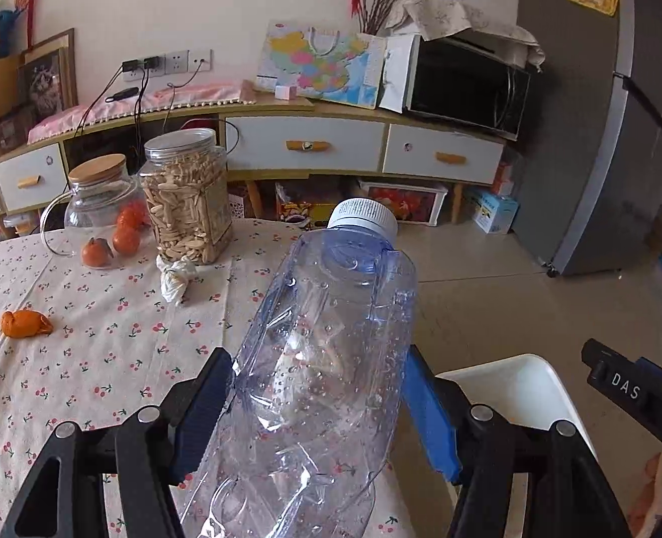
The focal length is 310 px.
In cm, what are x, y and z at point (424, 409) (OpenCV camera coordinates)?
(2.9, 4.3, 8.6)

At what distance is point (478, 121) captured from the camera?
2.801 feet

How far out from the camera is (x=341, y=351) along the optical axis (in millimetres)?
102

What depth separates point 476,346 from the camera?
27.92 inches

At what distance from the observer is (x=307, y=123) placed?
816 millimetres

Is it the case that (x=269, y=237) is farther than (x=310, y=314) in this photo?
Yes

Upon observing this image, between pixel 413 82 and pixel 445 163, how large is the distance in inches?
12.74

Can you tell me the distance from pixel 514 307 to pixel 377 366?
0.92m

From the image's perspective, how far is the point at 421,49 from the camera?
26.77 inches

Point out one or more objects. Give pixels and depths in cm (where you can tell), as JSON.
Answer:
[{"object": "cherry-print cloth", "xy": [86, 345], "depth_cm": 23.9}, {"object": "crumpled white tissue", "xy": [176, 280], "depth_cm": 29.8}, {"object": "crushed clear plastic bottle", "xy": [322, 360]}]

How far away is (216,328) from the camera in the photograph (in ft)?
0.93

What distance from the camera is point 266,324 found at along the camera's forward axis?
11.5 cm

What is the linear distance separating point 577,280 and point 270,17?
1.54 m

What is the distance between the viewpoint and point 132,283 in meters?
0.31

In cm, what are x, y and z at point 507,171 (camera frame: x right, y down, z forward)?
(72.1, -39.5, 106.6)

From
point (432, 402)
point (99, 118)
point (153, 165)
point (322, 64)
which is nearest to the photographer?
point (432, 402)

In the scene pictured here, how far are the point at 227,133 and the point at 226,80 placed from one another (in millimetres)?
234

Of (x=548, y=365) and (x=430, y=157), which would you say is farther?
(x=430, y=157)
